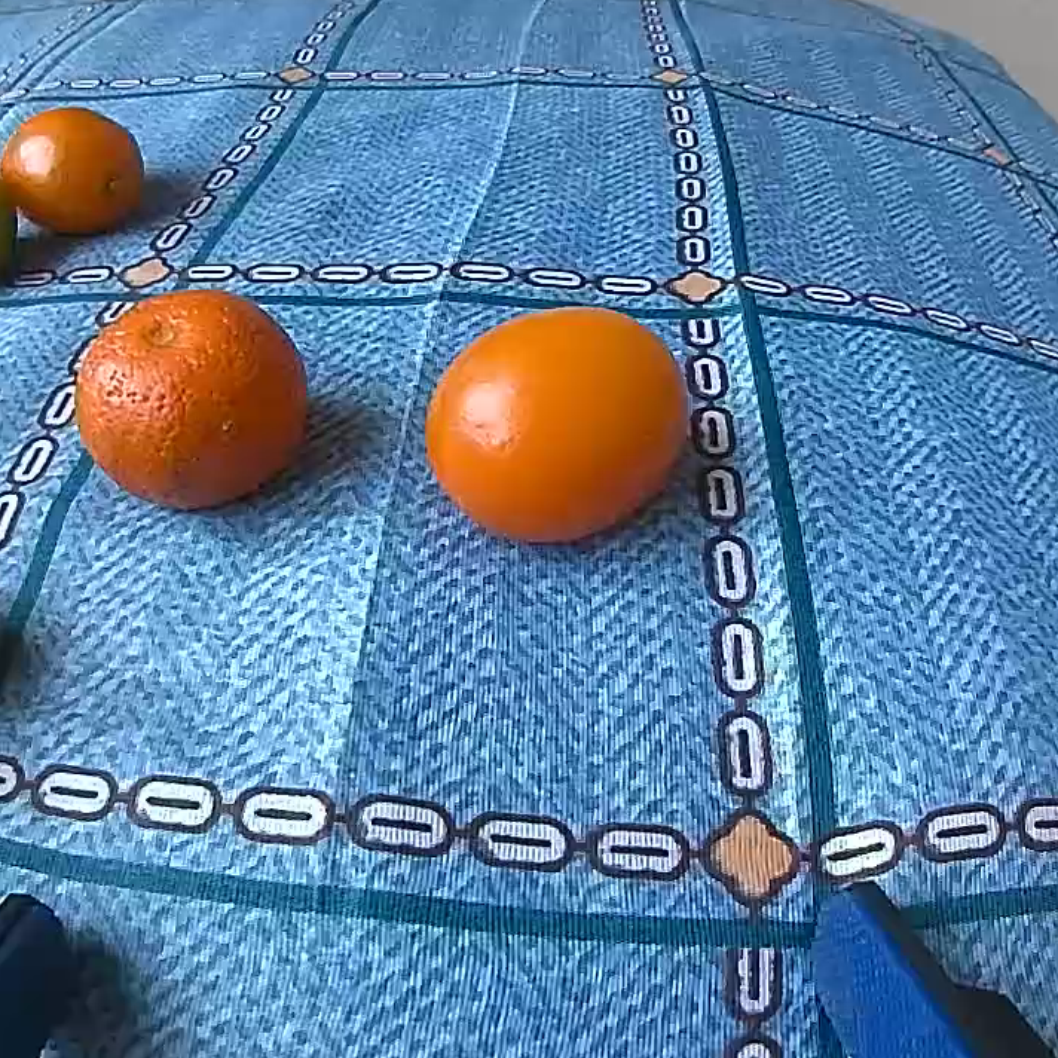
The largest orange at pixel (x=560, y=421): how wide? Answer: 39 mm
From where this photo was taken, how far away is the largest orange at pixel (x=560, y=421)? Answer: 127 mm
